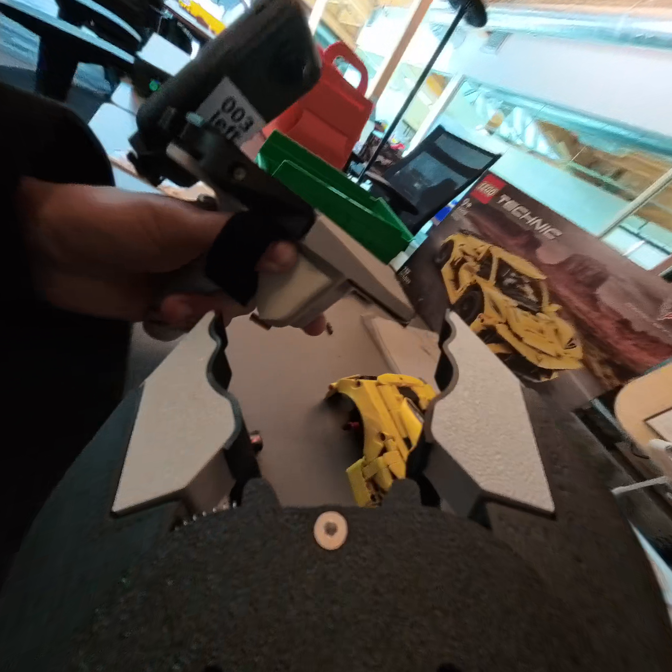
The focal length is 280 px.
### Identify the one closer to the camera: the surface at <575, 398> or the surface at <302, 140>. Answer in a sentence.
Checking the surface at <575, 398> against the surface at <302, 140>, the one with less depth is the surface at <575, 398>.

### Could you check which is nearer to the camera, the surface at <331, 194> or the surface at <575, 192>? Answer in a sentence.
Between the surface at <331, 194> and the surface at <575, 192>, the one that comes first in depth is the surface at <331, 194>.

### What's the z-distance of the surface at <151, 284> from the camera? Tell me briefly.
The depth of the surface at <151, 284> is 6.4 in.

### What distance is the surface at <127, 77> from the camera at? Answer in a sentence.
The estimated depth of the surface at <127, 77> from the camera is 23.5 in.

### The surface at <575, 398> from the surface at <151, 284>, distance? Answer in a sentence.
The segment joining the surface at <575, 398> and the surface at <151, 284> has a length of 20.7 in.

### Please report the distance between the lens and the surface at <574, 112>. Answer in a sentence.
The estimated depth of the surface at <574, 112> from the camera is 141.8 in.

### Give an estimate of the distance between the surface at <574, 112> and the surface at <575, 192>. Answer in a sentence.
Taking depth into account, the surface at <574, 112> and the surface at <575, 192> are 44.6 in apart.

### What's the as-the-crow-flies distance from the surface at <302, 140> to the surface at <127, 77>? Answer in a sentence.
Between the surface at <302, 140> and the surface at <127, 77>, the distance is 17.6 in.

